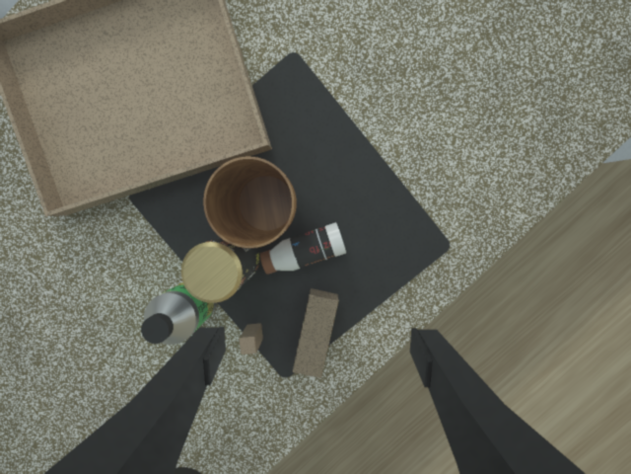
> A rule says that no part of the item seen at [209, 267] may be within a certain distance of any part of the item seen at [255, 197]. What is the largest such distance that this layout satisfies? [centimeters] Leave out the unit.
0.6
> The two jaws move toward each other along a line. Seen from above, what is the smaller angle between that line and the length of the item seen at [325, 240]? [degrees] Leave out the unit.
19
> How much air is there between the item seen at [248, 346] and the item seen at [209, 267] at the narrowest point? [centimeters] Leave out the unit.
6.2
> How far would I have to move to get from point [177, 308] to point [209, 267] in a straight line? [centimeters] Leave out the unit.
7.0
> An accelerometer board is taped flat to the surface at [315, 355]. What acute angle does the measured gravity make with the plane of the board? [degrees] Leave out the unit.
90
